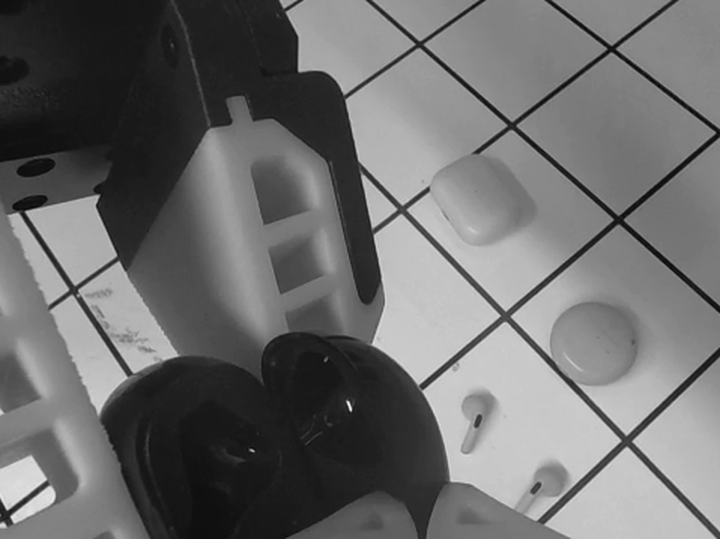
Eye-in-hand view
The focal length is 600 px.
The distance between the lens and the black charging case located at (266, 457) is 8.4 centimeters.
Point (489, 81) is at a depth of 43.1 centimeters.
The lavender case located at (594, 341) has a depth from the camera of 32.5 centimeters.
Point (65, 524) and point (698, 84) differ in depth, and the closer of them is point (65, 524).
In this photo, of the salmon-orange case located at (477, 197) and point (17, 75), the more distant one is the salmon-orange case located at (477, 197).
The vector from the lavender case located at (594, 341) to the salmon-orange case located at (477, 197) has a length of 11.4 centimeters.
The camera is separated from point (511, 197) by 37.2 centimeters.
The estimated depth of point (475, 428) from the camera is 32.6 centimeters.
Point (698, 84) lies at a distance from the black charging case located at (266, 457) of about 43.8 centimeters.
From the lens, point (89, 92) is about 10.0 centimeters away.
